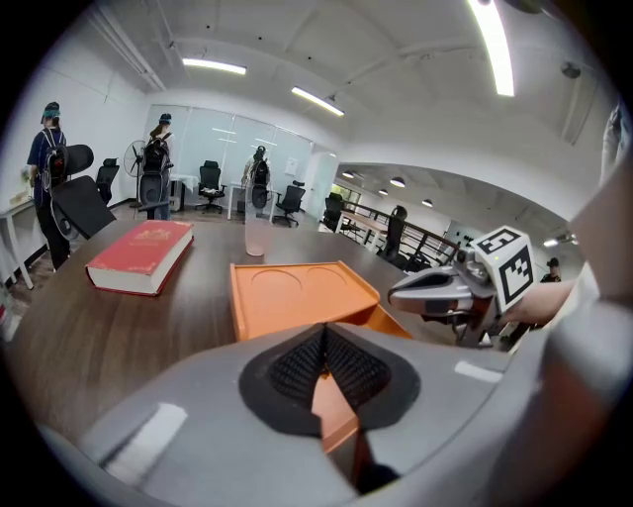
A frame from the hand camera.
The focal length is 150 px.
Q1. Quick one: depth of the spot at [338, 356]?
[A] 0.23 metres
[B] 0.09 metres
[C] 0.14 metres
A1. [B] 0.09 metres

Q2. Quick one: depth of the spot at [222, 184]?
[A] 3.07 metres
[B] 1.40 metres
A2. [A] 3.07 metres

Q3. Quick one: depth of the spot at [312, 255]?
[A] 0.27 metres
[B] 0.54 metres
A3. [B] 0.54 metres

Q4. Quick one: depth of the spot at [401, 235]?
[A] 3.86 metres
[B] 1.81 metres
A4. [B] 1.81 metres

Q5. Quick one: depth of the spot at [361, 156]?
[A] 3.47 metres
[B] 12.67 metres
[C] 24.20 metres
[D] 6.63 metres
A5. [A] 3.47 metres

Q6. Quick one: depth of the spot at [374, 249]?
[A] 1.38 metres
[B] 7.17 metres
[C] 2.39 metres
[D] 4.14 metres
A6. [C] 2.39 metres

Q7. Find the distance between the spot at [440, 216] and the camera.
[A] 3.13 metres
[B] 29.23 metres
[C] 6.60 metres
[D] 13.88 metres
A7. [A] 3.13 metres

